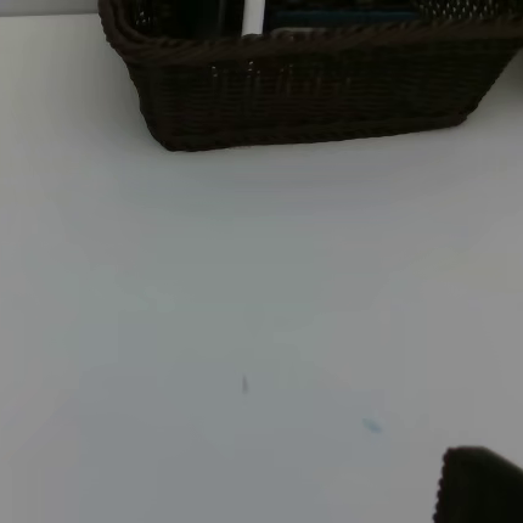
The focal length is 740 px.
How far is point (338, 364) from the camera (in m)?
0.428
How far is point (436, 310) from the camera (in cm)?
44.8
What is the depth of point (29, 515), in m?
0.379
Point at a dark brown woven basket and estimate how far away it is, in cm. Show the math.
Pixel: (315, 90)
Opposite edges: (130, 75), (498, 75)
Size in pixels = 498 − 130 = 368 px
Real size ≈ 24.2 cm
Distance = focal length × real size / size in pixels = 740 × 24.2 / 368 = 48.7 cm
